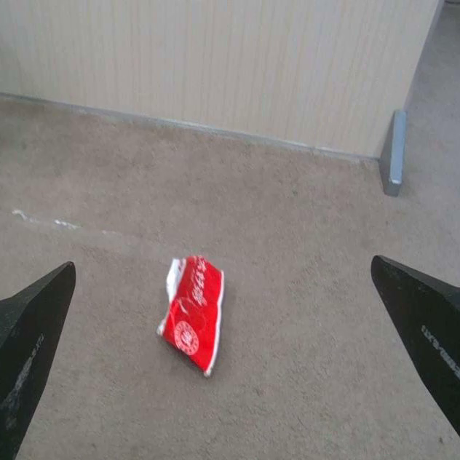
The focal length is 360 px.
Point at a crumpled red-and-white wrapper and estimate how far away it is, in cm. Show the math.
Location: (193, 312)
Opposite edges: (185, 355), (202, 257)
Apparent size = √((202 − 185)² + (355 − 257)²) = 99 px
True size ≈ 15.1 cm
Distance from the camera = focal length × true size / apparent size = 360 × 15.1 / 99 = 54.9 cm
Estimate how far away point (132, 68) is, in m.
0.94
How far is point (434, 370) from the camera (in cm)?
10.0
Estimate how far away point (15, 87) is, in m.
1.02
